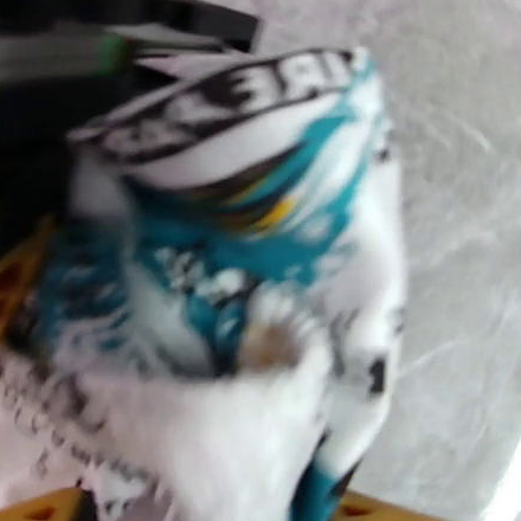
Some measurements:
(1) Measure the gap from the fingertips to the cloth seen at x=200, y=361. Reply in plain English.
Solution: The distance from the fingertips to the cloth seen at x=200, y=361 is 4.3 centimeters.
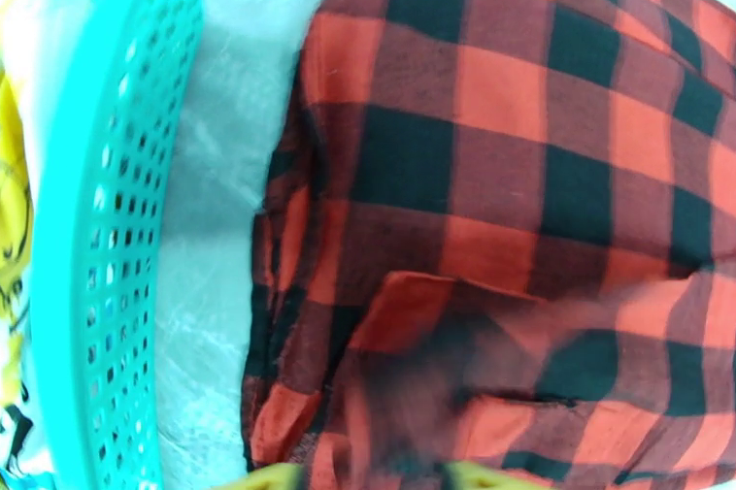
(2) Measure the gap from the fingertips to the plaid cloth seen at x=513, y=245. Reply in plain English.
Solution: The distance from the fingertips to the plaid cloth seen at x=513, y=245 is 10.7 centimeters.
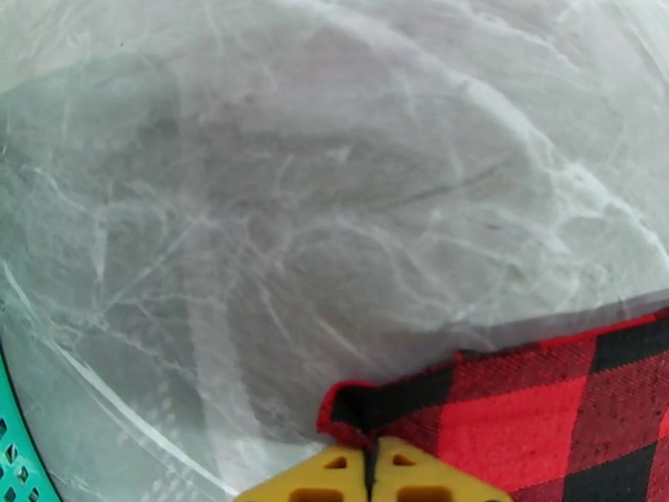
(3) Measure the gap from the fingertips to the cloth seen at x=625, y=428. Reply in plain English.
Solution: The distance from the fingertips to the cloth seen at x=625, y=428 is 7.4 centimeters.
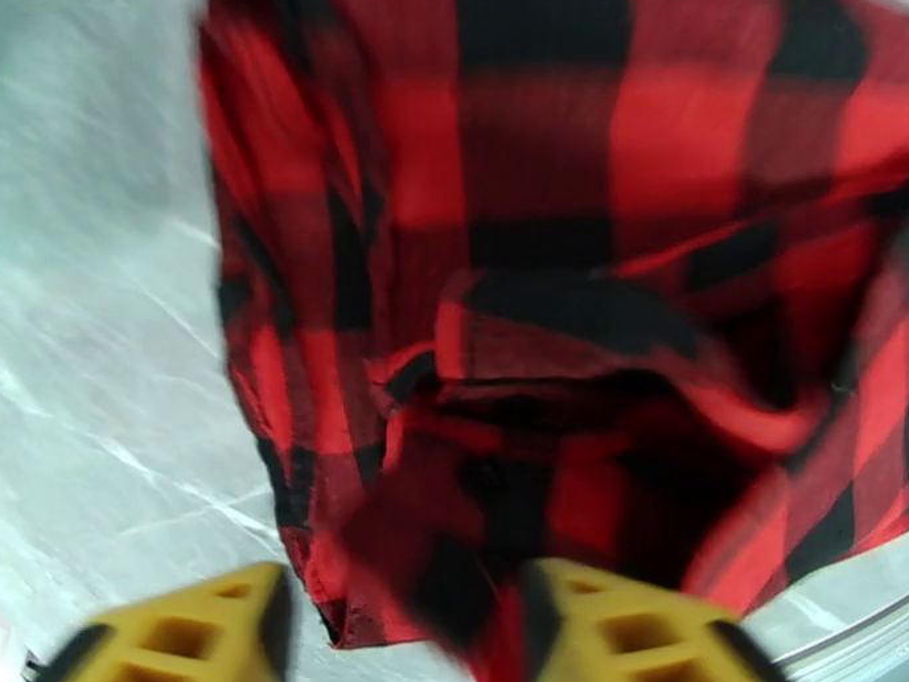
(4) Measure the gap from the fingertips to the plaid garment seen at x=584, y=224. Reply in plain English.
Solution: The distance from the fingertips to the plaid garment seen at x=584, y=224 is 9.2 centimeters.
